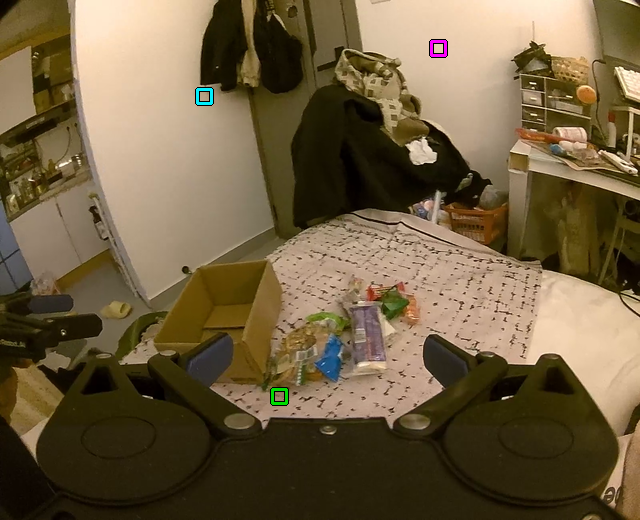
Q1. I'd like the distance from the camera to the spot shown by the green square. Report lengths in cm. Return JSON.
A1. {"answer_cm": 39.0}

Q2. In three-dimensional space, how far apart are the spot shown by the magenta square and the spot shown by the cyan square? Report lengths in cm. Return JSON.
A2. {"answer_cm": 116.4}

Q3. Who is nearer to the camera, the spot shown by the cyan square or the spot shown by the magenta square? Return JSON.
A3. {"answer": "spot shown by the magenta square"}

